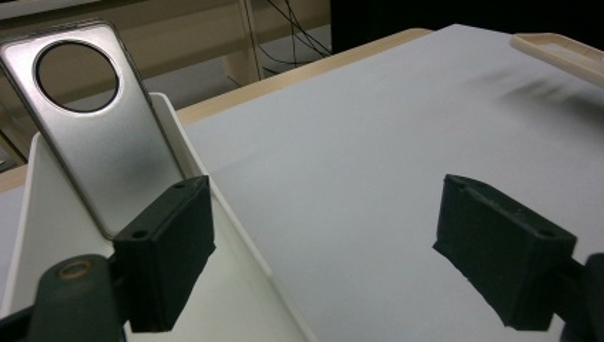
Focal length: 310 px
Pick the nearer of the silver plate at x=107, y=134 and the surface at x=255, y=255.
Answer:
the surface at x=255, y=255
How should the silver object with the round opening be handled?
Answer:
It should be held gently by its edges to avoid scratching its smooth face.
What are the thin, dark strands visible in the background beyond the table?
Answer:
Cables or wires
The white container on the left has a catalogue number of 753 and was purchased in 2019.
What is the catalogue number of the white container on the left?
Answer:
753
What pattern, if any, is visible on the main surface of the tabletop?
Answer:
The main surface of the tabletop is plain, with no visible pattern.
